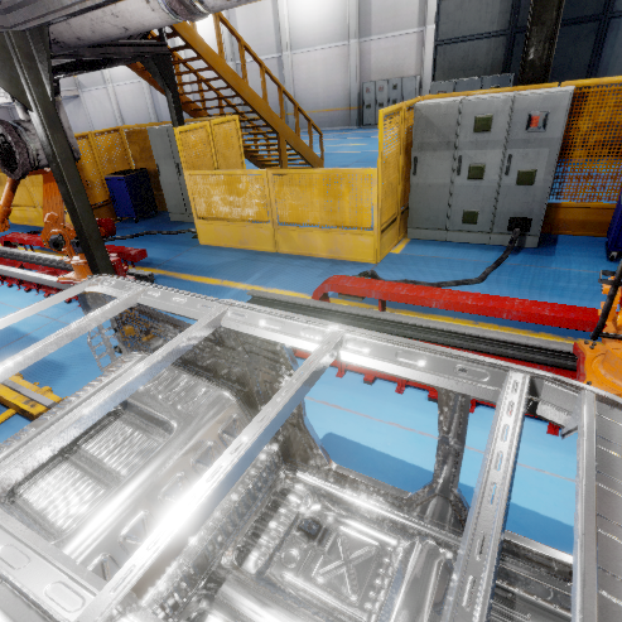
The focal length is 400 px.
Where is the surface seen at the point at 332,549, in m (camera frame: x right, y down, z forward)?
(0.12, 1.45, 2.37)

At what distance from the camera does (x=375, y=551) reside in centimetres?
235

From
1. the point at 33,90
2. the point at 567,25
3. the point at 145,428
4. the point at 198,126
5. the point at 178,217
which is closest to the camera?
the point at 145,428

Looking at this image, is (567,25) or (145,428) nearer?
(145,428)

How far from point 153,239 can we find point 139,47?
373 centimetres

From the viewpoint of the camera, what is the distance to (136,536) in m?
1.92

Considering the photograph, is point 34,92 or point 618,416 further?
point 34,92

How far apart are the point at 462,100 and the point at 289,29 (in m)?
21.4

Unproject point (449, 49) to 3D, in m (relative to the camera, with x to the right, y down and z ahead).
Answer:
(3.91, -7.44, 12.61)

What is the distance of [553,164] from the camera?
6.37m

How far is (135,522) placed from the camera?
1.93m

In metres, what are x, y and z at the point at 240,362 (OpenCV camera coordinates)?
(-0.45, 0.33, 2.47)

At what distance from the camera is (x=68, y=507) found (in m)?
2.01

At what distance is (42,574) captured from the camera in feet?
2.84

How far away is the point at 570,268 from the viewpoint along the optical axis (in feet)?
20.5

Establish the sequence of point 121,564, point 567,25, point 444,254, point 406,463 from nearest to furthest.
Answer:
1. point 121,564
2. point 406,463
3. point 444,254
4. point 567,25

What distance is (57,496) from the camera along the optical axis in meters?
2.07

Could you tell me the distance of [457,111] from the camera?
21.7ft

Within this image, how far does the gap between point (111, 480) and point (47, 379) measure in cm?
329

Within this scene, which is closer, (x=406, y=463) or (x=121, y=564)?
(x=121, y=564)

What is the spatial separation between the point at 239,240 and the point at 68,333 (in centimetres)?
648

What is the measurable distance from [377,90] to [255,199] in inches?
711

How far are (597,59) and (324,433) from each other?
12715 millimetres
